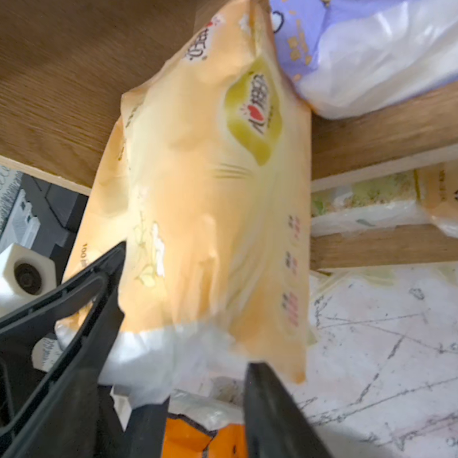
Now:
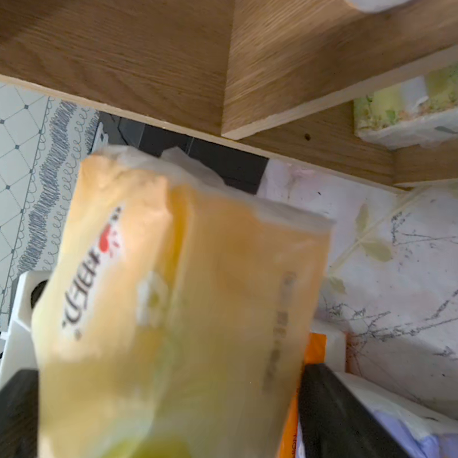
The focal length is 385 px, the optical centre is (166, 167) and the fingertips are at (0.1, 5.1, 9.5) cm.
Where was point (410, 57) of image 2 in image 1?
[365, 162]
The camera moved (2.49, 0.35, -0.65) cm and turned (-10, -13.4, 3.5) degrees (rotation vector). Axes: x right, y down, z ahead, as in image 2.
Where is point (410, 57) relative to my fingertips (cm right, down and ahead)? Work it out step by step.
Same point in image 1: (365, 162)
Lens distortion: small
Corrected for the turn = (365, 162) rotated by (10, 13.4, -3.5) degrees = (501, 69)
Disparity in x = 501 - 410 = 91 px
Pixels from centre = 501 - 166 = 335 px
Depth = (focal length · move right - pixels from centre · move ahead) / disparity = (385 · 2.49 - 335 · (-0.65)) / 91 = (958.65 - (-217.75)) / 91 = 1176.4 / 91 = 12.9 cm
Right of the camera ≈ 8.1 cm
Down from the camera ≈ -3.5 cm
Offset = (right, down, depth) - fingertips = (8.1, -3.5, 12.9) - (0.1, 5.1, 9.5) = (8.0, -8.6, 3.4) cm
Between the fingers? no
